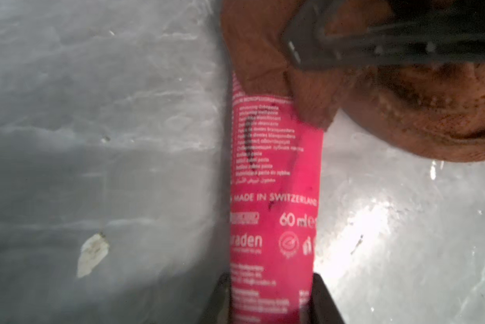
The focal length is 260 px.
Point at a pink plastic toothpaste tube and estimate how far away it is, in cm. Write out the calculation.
Location: (273, 211)
Opposite edges: (230, 223), (316, 225)
Size in pixels = sqrt((316 - 230)^2 + (225 - 223)^2) = 86 px
Physical size: about 3.0 cm
Depth = focal length * physical size / size in pixels = 260 * 3.0 / 86 = 9.1 cm
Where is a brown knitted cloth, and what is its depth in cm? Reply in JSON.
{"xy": [460, 113], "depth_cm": 11.7}
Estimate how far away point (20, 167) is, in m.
0.09
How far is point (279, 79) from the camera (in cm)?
9.8
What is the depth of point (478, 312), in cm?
11.6
